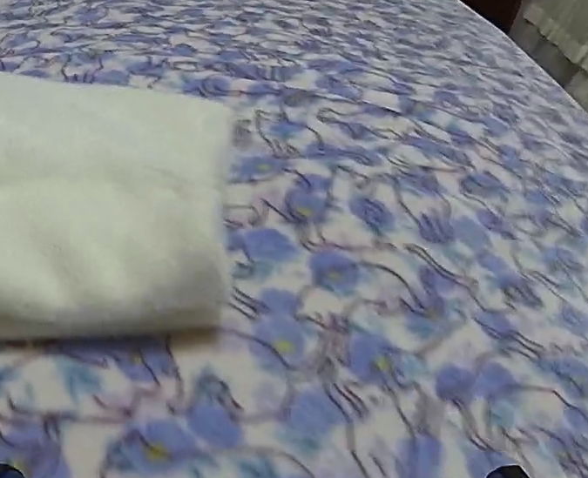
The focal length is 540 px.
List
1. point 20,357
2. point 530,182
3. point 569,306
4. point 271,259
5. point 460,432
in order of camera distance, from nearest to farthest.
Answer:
point 20,357 → point 460,432 → point 271,259 → point 569,306 → point 530,182

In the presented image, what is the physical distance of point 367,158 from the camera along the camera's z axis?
58.7 cm

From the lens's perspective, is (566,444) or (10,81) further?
(10,81)

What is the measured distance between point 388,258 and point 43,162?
306 mm

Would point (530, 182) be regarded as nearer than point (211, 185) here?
No

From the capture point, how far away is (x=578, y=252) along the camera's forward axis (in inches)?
22.07

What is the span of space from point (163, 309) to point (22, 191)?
149 mm

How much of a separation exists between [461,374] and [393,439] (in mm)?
94

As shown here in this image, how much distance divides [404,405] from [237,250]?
0.185m

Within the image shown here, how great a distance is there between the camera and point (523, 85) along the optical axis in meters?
0.949

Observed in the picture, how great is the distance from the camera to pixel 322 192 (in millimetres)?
522

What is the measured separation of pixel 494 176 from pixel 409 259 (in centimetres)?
24.7

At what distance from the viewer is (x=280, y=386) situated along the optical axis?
0.355 meters

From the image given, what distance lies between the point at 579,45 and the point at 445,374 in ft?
5.189

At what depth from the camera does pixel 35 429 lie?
288 millimetres

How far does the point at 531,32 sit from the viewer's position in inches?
70.08

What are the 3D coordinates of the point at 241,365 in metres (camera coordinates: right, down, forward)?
(-0.035, 0.086, 0.359)

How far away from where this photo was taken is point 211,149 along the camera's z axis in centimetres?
44.8

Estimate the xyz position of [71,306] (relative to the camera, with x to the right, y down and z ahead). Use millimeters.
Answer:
(-144, 41, 327)

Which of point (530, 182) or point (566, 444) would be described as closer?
point (566, 444)

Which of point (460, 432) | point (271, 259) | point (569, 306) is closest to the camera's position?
point (460, 432)

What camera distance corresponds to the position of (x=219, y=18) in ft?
2.913

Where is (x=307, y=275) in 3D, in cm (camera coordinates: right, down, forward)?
(1.2, 3.0, 44.3)
